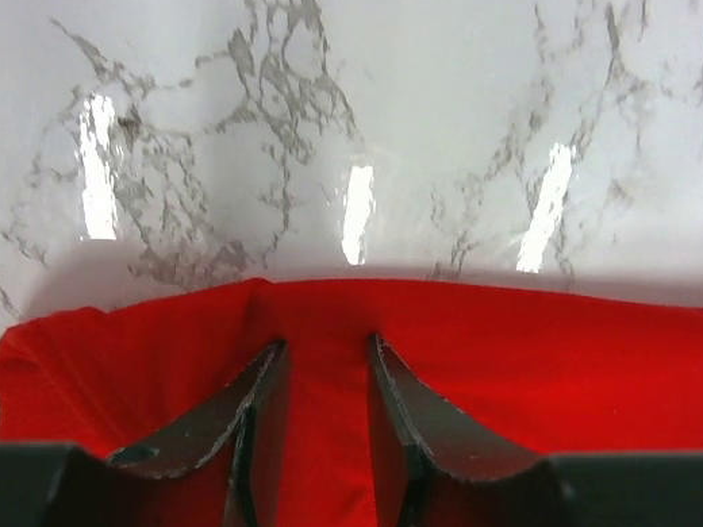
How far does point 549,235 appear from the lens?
15.4 cm

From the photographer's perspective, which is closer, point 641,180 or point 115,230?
point 115,230

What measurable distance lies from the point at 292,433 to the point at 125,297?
6.1cm

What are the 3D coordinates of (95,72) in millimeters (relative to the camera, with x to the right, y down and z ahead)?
(-56, -42, 114)

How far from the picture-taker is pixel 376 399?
0.378 ft

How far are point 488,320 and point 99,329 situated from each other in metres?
0.10

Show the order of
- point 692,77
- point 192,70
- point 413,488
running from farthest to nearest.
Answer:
1. point 692,77
2. point 192,70
3. point 413,488

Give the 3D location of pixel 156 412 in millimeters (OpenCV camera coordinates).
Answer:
(-52, 40, 137)

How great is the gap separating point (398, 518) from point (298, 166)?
0.278ft

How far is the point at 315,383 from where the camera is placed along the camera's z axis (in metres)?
0.15

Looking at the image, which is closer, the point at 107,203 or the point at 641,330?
the point at 107,203

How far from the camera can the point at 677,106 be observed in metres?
0.15

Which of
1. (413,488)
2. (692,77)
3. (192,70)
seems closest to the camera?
(413,488)

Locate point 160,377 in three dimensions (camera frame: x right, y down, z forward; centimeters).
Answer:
(-5.0, 3.0, 13.6)

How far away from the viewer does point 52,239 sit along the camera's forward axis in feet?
0.41

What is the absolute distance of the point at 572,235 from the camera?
0.511 ft

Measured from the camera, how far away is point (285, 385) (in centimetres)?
13.4

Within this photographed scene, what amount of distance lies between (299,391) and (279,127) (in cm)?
7.2

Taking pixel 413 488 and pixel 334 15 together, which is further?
pixel 334 15

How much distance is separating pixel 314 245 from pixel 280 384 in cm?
3.8

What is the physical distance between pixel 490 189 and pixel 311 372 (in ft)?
0.23

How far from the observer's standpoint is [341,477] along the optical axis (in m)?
0.16

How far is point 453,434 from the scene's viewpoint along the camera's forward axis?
0.08 metres
